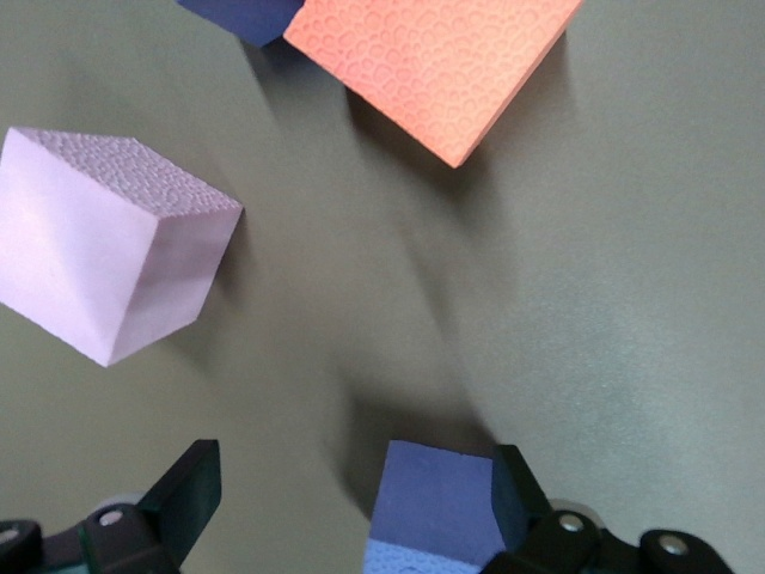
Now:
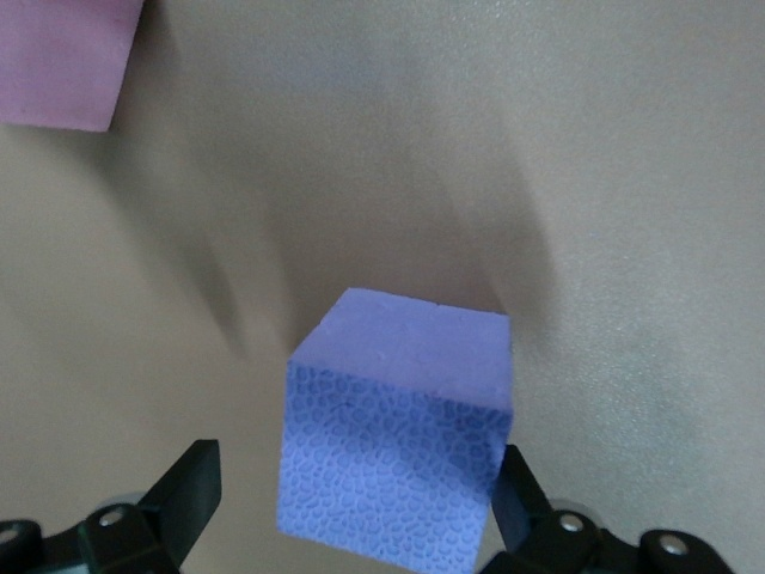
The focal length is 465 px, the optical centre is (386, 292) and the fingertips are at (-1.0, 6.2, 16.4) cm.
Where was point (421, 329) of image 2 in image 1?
[454, 488]
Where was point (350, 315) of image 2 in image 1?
[400, 477]
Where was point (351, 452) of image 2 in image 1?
out of view
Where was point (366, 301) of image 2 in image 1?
[408, 458]
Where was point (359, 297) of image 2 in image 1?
[401, 452]
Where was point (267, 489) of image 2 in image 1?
out of view
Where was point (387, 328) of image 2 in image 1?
[429, 490]
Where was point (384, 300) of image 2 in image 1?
[421, 455]
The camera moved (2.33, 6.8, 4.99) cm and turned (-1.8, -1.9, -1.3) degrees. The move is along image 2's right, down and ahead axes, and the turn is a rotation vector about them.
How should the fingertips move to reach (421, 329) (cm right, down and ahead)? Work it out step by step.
Same point in image 1: (454, 488)
Lens distortion: small
Without the rotation = (454, 488) rotated by (1.8, 1.9, 1.3) degrees = (465, 474)
Parallax in y = 474 - 329 = 145 px
Pixels from centre = 474 - 292 = 182 px
Depth = (focal length * move down - pixels from centre * move ahead) / parallax = (465 * 6.8 - 182 * 4.99) / 145 = (3162 - 908.18) / 145 = 2253.82 / 145 = 15.5 cm
Right of the camera = (x - centre x) * depth / focal length = (421 - 386) * 15.5 / 465 = 1.2 cm
Down from the camera = (y - centre y) * depth / focal length = (329 - 292) * 15.5 / 465 = 1.2 cm
From the fingertips = (right, down, depth) - fingertips = (1.2, 1.2, 15.5) - (-1.0, 6.2, 16.4) = (2.2, -5.0, -0.9) cm
Would the fingertips close on that exact spot? no
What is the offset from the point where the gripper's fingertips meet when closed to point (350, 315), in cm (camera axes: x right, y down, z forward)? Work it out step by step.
Same point in image 1: (400, 477)
Lens distortion: small
Without the rotation = (400, 477) rotated by (1.8, 1.9, 1.3) degrees = (411, 461)
Parallax in y = 461 - 315 = 146 px
Pixels from centre = 461 - 292 = 169 px
Depth = (focal length * move down - pixels from centre * move ahead) / parallax = (465 * 6.8 - 169 * 4.99) / 146 = (3162 - 843.31) / 146 = 2318.69 / 146 = 15.9 cm
Right of the camera = (x - centre x) * depth / focal length = (350 - 386) * 15.9 / 465 = -1.2 cm
Down from the camera = (y - centre y) * depth / focal length = (315 - 292) * 15.9 / 465 = 0.8 cm
From the fingertips = (right, down, depth) - fingertips = (-1.2, 0.8, 15.9) - (-1.0, 6.2, 16.4) = (-0.2, -5.4, -0.5) cm
Would the fingertips close on that exact spot? no
